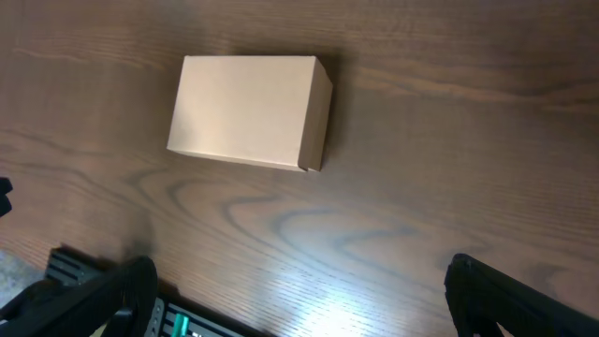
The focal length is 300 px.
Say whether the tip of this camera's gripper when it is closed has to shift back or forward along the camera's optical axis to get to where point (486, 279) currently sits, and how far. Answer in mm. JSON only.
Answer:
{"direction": "back", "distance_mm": 20}

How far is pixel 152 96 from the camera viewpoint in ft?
1.892

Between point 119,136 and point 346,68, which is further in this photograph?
point 119,136

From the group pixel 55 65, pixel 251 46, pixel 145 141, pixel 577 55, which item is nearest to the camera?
pixel 577 55

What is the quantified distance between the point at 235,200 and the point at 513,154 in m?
0.391

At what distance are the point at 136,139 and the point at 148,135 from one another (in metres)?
0.031

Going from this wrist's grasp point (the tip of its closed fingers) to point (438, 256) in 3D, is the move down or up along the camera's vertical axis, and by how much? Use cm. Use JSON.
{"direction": "down", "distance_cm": 7.9}

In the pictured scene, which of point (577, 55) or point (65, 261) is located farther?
point (65, 261)

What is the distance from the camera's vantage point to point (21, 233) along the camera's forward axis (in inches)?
26.02

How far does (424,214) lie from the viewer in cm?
39.6

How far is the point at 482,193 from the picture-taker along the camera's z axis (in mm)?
376

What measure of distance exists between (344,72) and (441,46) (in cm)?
13.4

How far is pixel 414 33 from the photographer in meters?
0.427

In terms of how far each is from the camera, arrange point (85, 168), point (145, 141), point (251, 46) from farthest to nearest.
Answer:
point (85, 168)
point (145, 141)
point (251, 46)

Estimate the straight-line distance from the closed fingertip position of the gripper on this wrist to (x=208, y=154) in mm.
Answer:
329

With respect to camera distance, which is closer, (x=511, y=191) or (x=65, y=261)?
(x=511, y=191)

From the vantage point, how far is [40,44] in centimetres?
71.3

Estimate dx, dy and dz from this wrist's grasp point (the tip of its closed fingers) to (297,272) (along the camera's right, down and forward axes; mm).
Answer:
(1, 120, 350)

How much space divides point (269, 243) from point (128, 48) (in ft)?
1.609

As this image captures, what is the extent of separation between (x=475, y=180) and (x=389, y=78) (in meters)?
0.178

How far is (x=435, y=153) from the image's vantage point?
0.400 m

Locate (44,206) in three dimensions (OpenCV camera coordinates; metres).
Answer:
(-0.542, 0.085, 0.646)

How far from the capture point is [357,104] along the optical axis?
442 mm

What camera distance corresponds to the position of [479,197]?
0.377m

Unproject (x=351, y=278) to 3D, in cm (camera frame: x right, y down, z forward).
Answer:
(7.6, 15.4, 41.8)

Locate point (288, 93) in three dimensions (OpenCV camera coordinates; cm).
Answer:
(-0.9, -8.9, 36.8)

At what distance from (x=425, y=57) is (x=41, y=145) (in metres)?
0.796
